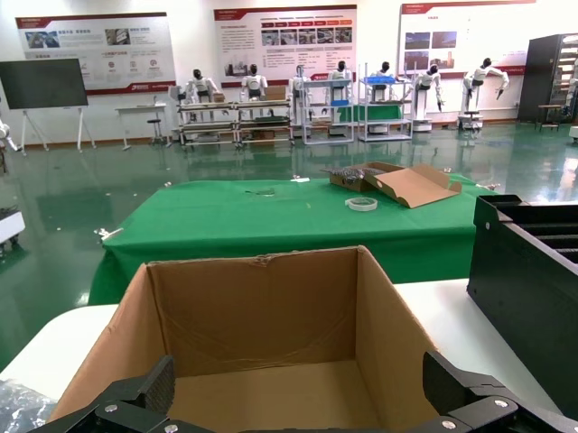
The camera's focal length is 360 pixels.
Of the opened carton at pixel (411, 185) and the spot at pixel (509, 173), the more remote from the camera is the spot at pixel (509, 173).
The camera is separated from the tape roll at pixel (361, 204) by 3.5 feet.
Straight-line distance, the bare box at pixel (263, 308) to the spot at pixel (543, 170): 15.9 feet.
The distance separating the packaging at pixel (16, 407) and the tape roll at pixel (361, 204) is roughly 2.9 feet.
